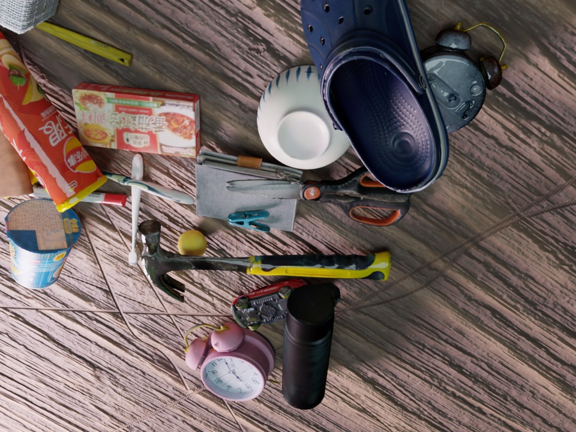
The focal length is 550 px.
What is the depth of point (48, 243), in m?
0.736
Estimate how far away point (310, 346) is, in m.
0.735
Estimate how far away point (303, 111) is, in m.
0.579
